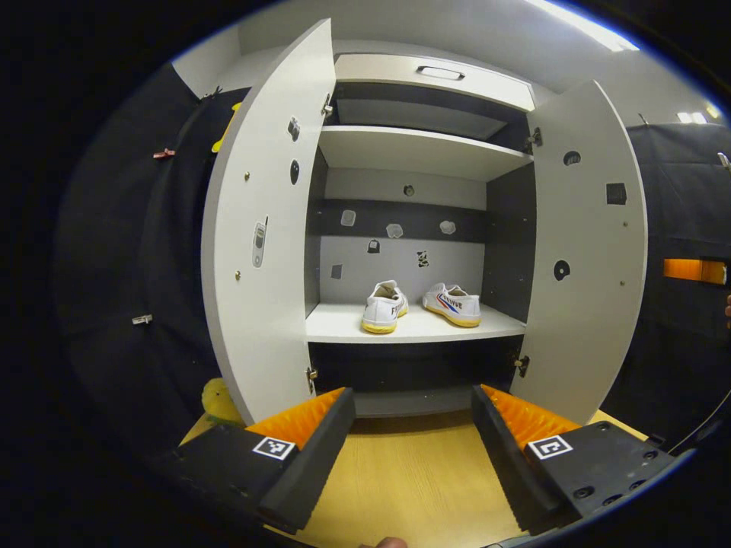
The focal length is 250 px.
Looking through the camera, the spot at pixel column 516, row 316 is about 48.0 cm away.
The camera sees the spot at pixel column 395, row 94 at a depth of 45.9 cm.
Seen from the camera, the spot at pixel column 529, row 216 lies at a depth of 44.0 cm.
